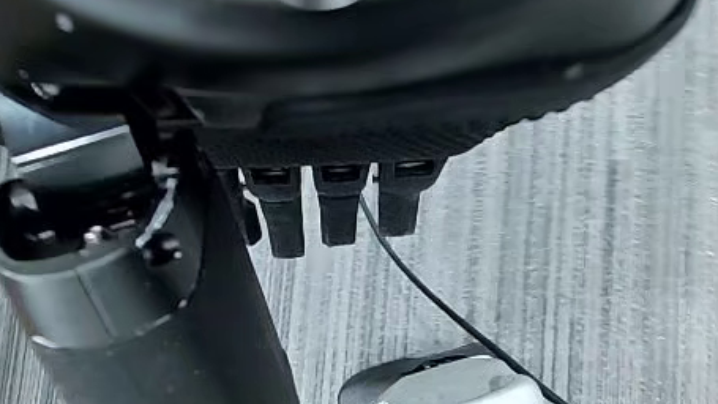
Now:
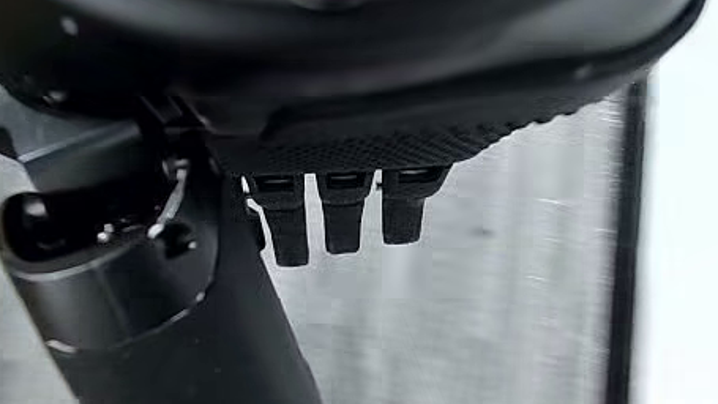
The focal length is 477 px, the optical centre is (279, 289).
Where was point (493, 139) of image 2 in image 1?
on the gripper
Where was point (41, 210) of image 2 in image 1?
on the gripper
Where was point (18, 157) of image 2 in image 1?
on the gripper
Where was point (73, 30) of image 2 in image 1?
on the gripper
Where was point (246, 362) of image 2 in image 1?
on the gripper
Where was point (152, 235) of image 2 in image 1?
moved
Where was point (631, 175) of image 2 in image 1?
out of view
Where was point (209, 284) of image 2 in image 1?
on the gripper
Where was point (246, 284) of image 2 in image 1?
on the gripper
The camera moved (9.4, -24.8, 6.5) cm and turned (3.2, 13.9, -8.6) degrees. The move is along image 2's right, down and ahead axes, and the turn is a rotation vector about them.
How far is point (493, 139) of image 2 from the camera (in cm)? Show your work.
Same point in image 1: it moves with the camera, so can't triangulate
Depth by eye ≈ 7.2 cm
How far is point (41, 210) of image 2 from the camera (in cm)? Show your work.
Same point in image 1: it moves with the camera, so can't triangulate
Depth by eye ≈ 7.3 cm
